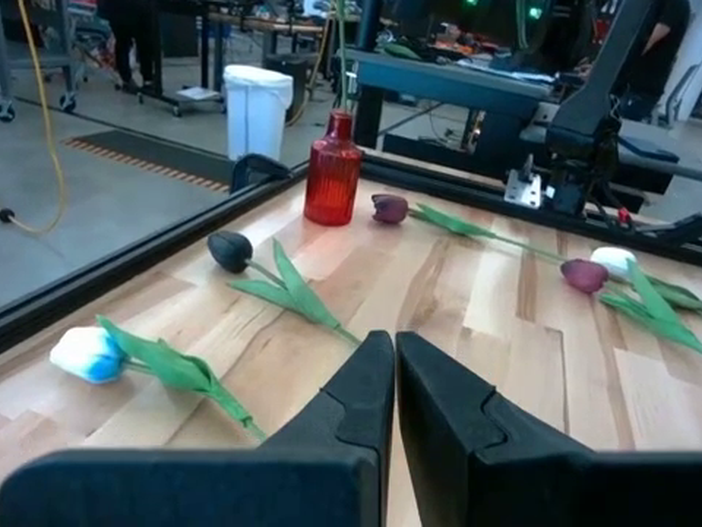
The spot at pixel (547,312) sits 45.7 centimeters from the camera.
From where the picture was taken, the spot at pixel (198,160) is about 326.1 centimeters away.
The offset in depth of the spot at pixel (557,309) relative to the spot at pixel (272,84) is -251.0 centimeters.
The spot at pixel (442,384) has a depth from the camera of 7.7 centimeters.
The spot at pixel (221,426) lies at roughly 27.8 centimeters from the camera.
